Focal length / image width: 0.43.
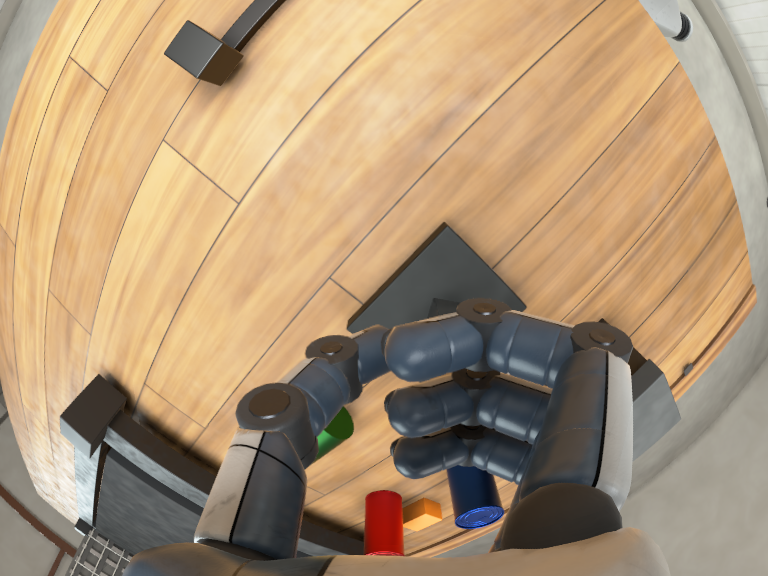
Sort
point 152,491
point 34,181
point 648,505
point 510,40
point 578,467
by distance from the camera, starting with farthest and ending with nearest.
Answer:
1. point 648,505
2. point 152,491
3. point 34,181
4. point 510,40
5. point 578,467

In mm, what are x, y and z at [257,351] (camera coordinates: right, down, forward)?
(-165, 83, 401)

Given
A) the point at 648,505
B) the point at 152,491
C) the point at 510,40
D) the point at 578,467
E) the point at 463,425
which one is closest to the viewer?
the point at 578,467

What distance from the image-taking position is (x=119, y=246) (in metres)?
0.34

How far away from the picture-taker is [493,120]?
0.29 meters

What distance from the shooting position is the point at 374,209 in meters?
0.33

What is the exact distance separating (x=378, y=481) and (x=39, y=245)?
73.5 centimetres

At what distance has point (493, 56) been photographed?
0.868ft

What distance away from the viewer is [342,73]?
275 mm

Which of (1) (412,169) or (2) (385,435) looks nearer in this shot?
(1) (412,169)

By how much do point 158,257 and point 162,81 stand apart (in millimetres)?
218

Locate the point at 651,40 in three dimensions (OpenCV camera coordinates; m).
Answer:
(0.343, -0.318, 0.231)

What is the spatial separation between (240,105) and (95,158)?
0.23m

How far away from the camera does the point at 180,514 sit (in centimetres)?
45.2

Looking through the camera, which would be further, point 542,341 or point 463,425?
point 463,425

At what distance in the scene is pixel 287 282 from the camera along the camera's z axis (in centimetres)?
36.3

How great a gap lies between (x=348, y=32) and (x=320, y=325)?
32.9 centimetres

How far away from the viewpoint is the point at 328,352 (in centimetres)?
11.2

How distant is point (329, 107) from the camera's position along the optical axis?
28.9 centimetres

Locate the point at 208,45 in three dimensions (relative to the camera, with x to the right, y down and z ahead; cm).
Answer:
(-15.4, -21.3, 20.3)

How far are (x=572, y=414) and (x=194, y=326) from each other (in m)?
0.45

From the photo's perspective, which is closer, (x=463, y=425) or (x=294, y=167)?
(x=463, y=425)

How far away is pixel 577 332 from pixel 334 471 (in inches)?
21.52
